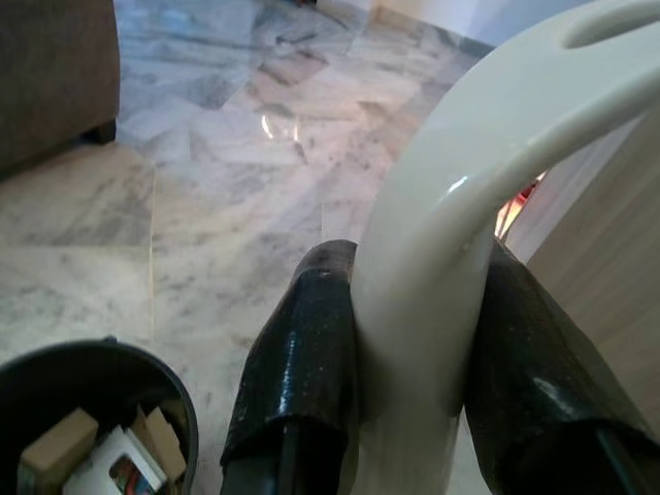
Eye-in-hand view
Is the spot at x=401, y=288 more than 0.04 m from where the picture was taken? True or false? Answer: True
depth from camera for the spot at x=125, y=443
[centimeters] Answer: Approx. 61.0 cm
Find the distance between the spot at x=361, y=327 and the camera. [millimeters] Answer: Approx. 65 mm
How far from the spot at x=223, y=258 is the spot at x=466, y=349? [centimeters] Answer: Approx. 98.7 cm
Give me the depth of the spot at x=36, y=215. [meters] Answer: Approx. 0.997 m
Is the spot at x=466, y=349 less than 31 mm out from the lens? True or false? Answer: False
